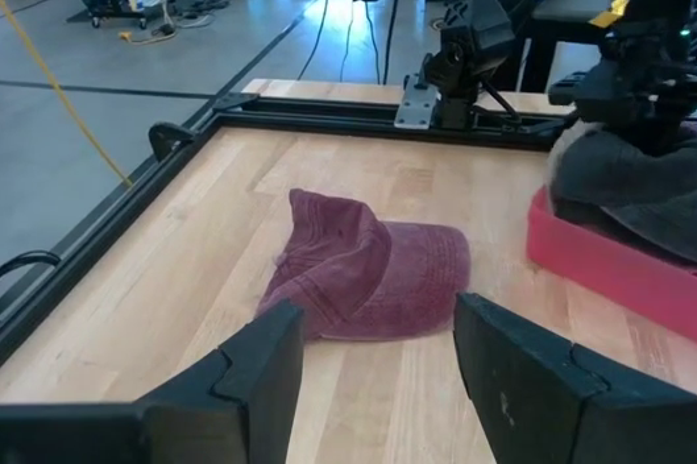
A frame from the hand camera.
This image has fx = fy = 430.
Q1. Compared with the jaws, is the dark grey hat seen at [676, 195] on the left or the right?
[a] right [b] left
A1. a

Q2. Along the approach vector, what's the offset from the TCP to the dark grey hat seen at [676, 195]?
[a] 9.5in [b] 4.9in
A2. a

Q3. Would you need to slide right to line up with the pink tray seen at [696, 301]?
[a] No [b] Yes
A3. b

Q4. What depth does the camera see the central maroon hat seen at [374, 273] at?
[a] 14.7in [b] 7.1in
A4. a

Q5. How far forward along the gripper's pointing direction does the pink tray sit relative to the gripper's fingertips?
[a] 33.2in [b] 7.8in [c] 16.1in [d] 3.8in
A5. b

